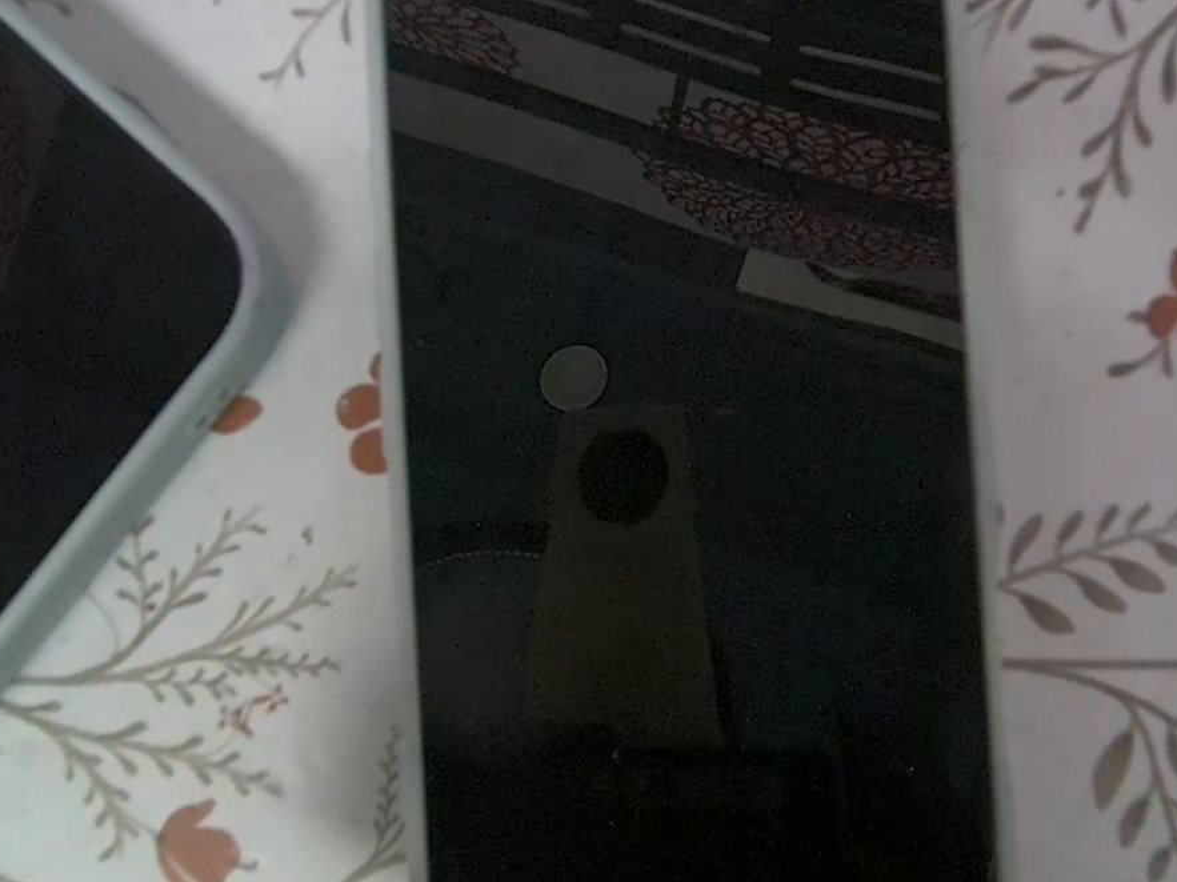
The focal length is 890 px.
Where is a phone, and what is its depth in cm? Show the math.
Location: (684, 452)
Opposite edges: (400, 507), (980, 478)
Size in pixels = √((980 - 400)² + (507 - 478)²) = 581 px
Real size ≈ 7.6 cm
Distance from the camera = focal length · real size / size in pixels = 890 · 7.6 / 581 = 11.6 cm
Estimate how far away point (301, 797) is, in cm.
12.2
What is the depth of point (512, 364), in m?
0.118
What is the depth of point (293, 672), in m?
0.123
